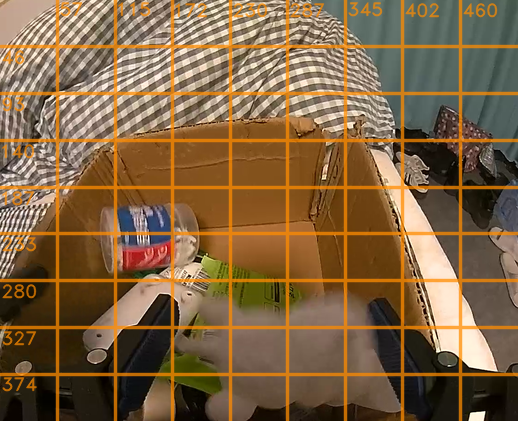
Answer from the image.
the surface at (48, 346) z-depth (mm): 157
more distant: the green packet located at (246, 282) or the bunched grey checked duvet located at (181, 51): bunched grey checked duvet
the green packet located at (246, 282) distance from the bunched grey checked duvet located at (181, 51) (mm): 306
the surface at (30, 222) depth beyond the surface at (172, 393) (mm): 227
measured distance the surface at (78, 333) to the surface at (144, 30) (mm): 419
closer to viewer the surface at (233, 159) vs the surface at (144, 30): surface at (233, 159)
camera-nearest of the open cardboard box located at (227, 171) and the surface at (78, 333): surface at (78, 333)
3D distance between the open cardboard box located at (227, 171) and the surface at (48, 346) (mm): 239
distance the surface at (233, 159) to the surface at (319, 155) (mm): 85
